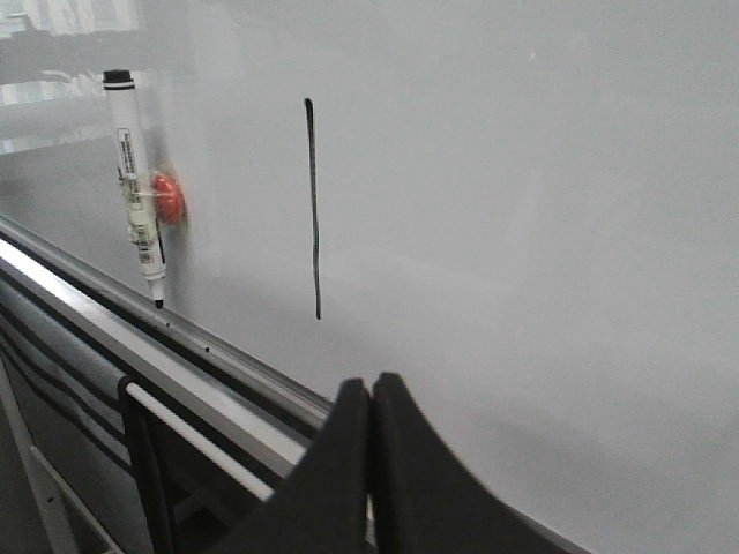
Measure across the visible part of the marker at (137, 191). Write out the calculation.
Actual size ≈ 13.8 cm
Endpoints: (115, 69), (159, 307)
Apparent size = √((159 - 115)² + (307 - 69)²) = 242 px
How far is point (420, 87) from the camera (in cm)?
19.4
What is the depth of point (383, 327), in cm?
24.6
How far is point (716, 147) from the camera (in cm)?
14.3
